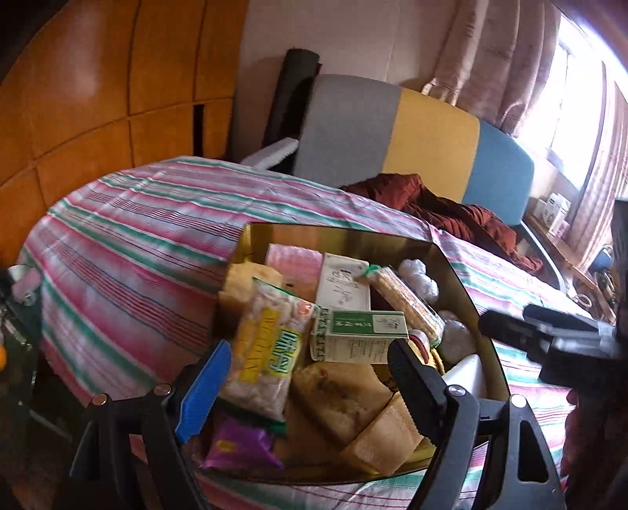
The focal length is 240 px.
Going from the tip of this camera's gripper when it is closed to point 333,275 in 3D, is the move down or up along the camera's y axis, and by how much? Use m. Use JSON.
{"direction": "up", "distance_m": 0.033}

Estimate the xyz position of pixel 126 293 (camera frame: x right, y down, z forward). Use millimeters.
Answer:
(-230, 24, 242)

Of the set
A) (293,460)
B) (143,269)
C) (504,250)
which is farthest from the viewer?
(504,250)

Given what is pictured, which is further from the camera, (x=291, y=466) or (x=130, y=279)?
(x=130, y=279)

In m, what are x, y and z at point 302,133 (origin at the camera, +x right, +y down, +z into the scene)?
(-0.027, -0.609, 0.918)

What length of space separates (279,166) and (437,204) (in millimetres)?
716

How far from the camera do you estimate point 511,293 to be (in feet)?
1.187

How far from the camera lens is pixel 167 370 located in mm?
187

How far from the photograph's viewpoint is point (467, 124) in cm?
71.3

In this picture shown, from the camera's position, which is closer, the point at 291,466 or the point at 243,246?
the point at 291,466

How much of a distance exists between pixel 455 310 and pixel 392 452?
0.208 metres

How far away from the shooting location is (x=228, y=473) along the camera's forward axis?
12.4 cm

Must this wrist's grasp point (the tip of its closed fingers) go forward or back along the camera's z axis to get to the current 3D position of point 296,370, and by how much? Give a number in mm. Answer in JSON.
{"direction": "forward", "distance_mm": 43}

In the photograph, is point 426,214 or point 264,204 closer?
point 264,204

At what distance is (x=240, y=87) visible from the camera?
1035 millimetres

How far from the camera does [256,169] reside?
562 millimetres

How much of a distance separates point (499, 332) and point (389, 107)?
100.8 centimetres

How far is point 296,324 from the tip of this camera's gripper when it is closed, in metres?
0.048

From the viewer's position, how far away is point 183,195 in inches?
17.20

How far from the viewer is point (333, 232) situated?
0.313 meters

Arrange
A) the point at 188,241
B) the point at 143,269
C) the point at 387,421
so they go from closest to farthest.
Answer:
the point at 387,421, the point at 143,269, the point at 188,241

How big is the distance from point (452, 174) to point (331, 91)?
62.2 cm

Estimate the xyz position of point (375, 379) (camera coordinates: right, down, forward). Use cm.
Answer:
(5.4, 8.4, 17.5)

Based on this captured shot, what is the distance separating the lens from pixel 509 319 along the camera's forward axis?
10.2 cm

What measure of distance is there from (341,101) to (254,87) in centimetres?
58.5

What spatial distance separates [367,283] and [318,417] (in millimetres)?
138

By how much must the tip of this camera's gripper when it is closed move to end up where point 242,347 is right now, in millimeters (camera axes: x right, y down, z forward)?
(-46, 17, 28)
